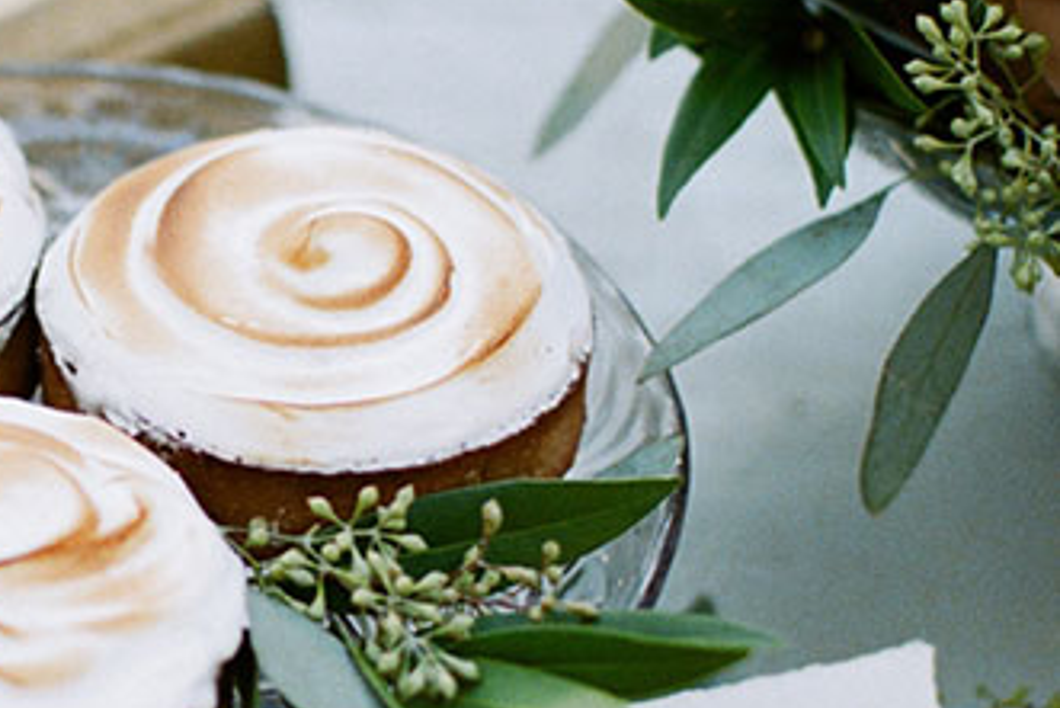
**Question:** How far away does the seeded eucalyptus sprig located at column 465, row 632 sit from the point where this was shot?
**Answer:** 0.620 m

